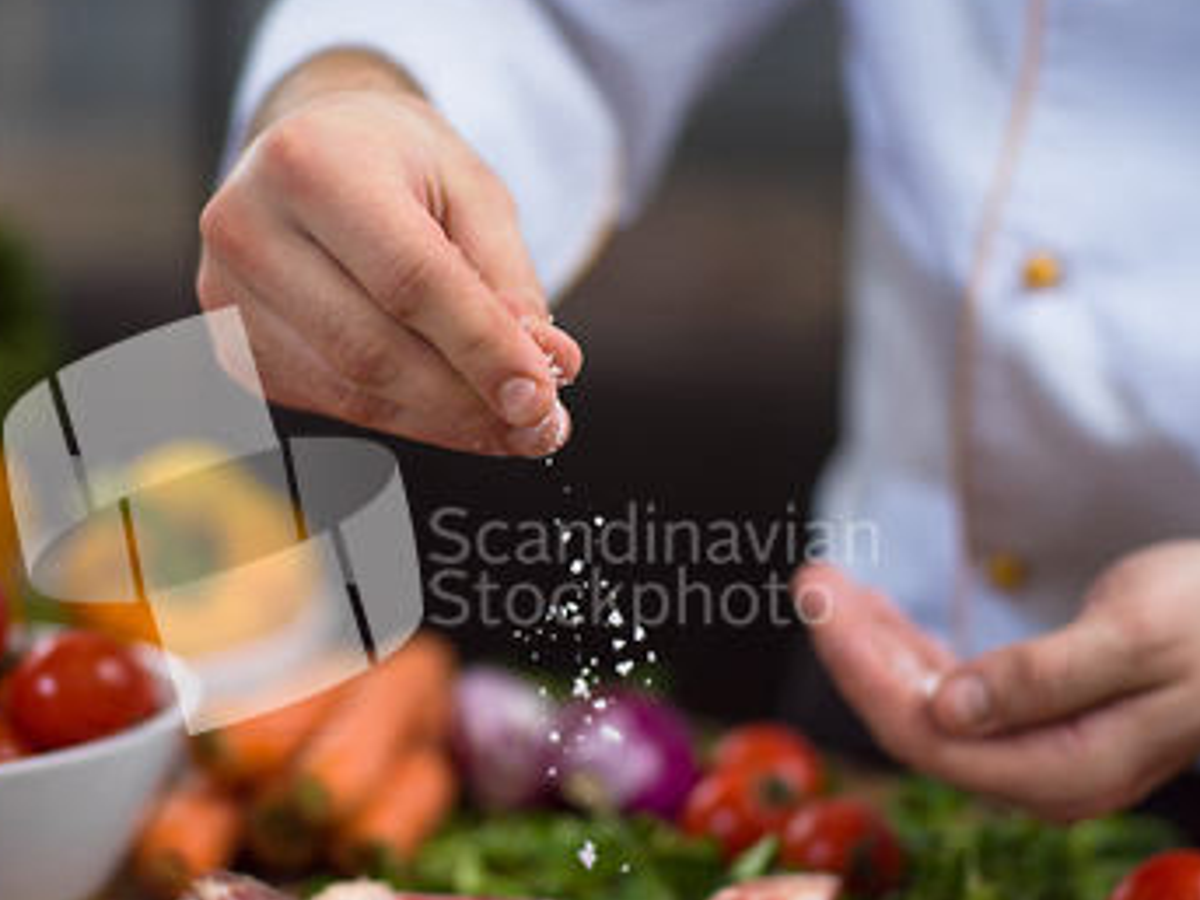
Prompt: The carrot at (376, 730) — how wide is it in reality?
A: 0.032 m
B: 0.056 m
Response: A

